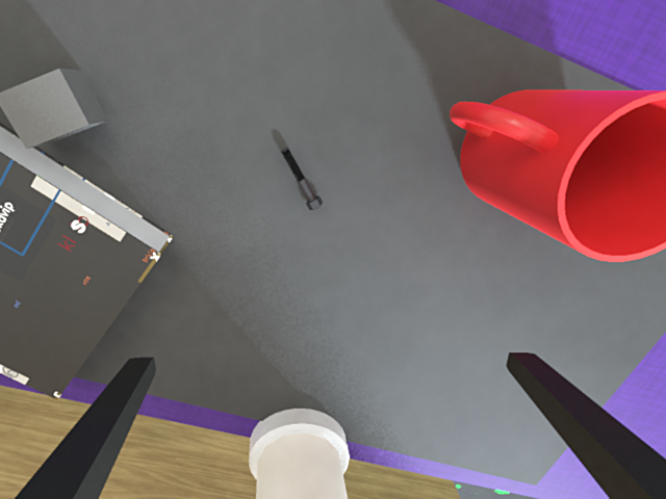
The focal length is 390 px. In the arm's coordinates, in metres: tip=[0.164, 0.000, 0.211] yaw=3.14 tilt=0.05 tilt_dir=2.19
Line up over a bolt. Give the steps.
Bolt: pixel (302, 181)
Going straight down, the gripper lands at: (295, 187)
Error right in the image ≈ 0.004 m
Error up in the image ≈ 0.006 m
Image right, in the arm's axes = (cos(yaw), sin(yaw)) = (cos(3.14), sin(3.14)) = (-1.000, 0.002)
Image up, in the arm's axes = (-sin(yaw), cos(yaw)) = (-0.002, -1.000)
Move = error right × image right + error up × image up = 0.004 × (-1.000, 0.002) + 0.006 × (-0.002, -1.000) = (-0.004, -0.006) m
Target = tip + move = (0.164, 0.000) + (-0.004, -0.006) = (0.160, -0.006) m
Length of the move = √((-0.004)² + (-0.006)²) = 0.007 m
Already lined up (within 0.02 m)? 0.007 < 0.02, so yes
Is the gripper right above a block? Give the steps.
Block: pixel (51, 107)
Going straight down, the gripper lands at: (295, 187)
Error right in the image ≈ -0.138 m
Error up in the image ≈ 0.055 m
Image right, in the arm's axes = (cos(yaw), sin(yaw)) = (cos(3.14), sin(3.14)) = (-1.000, 0.002)
Image up, in the arm's axes = (-sin(yaw), cos(yaw)) = (-0.002, -1.000)
Move = error right × image right + error up × image up = -0.138 × (-1.000, 0.002) + 0.055 × (-0.002, -1.000) = (0.138, -0.055) m
Target = tip + move = (0.164, 0.000) + (0.138, -0.055) = (0.302, -0.055) m
Length of the move = √(0.138² + (-0.055)²) = 0.149 m
Lined up (within 0.02 m)? 0.149 ≥ 0.02, so no
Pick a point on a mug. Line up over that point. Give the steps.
Mug: pixel (616, 175)
Going straight down, the gripper lands at: (295, 187)
Error right in the image ≈ 0.186 m
Error up in the image ≈ 0.015 m
Image right, in the arm's axes = (cos(yaw), sin(yaw)) = (cos(3.14), sin(3.14)) = (-1.000, 0.002)
Image up, in the arm's axes = (-sin(yaw), cos(yaw)) = (-0.002, -1.000)
Move = error right × image right + error up × image up = 0.186 × (-1.000, 0.002) + 0.015 × (-0.002, -1.000) = (-0.186, -0.015) m
Target = tip + move = (0.164, 0.000) + (-0.186, -0.015) = (-0.022, -0.015) m
Length of the move = √((-0.186)² + (-0.015)²) = 0.187 m
Already lined up (within 0.02 m)? 0.187 ≥ 0.02, so no
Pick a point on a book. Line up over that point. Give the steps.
Book: pixel (7, 240)
Going straight down, the gripper lands at: (295, 187)
Error right in the image ≈ -0.181 m
Error up in the image ≈ -0.022 m
Image right, in the arm's axes = (cos(yaw), sin(yaw)) = (cos(3.14), sin(3.14)) = (-1.000, 0.002)
Image up, in the arm's axes = (-sin(yaw), cos(yaw)) = (-0.002, -1.000)
Move = error right × image right + error up × image up = -0.181 × (-1.000, 0.002) + (-0.022) × (-0.002, -1.000) = (0.181, 0.022) m
Target = tip + move = (0.164, 0.000) + (0.181, 0.022) = (0.345, 0.022) m
Length of the move = √(0.181² + 0.022²) = 0.182 m
Already lined up (within 0.02 m)? 0.182 ≥ 0.02, so no
